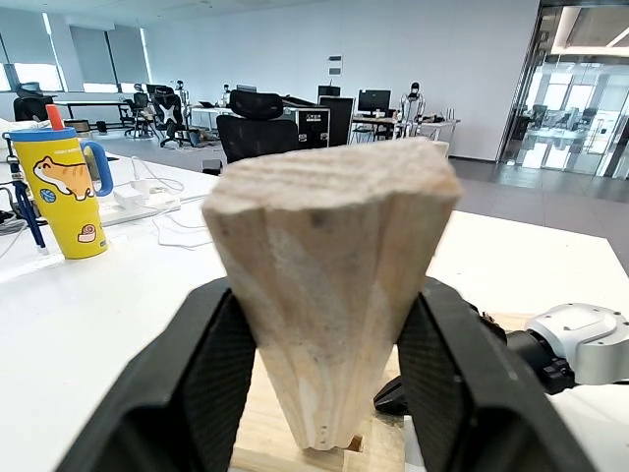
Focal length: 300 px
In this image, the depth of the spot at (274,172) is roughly 61 mm.
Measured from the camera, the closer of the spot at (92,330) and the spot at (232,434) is the spot at (232,434).
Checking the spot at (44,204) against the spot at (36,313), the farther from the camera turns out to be the spot at (44,204).
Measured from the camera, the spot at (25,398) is 280 mm away.
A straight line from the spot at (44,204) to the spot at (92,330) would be 260 mm long.
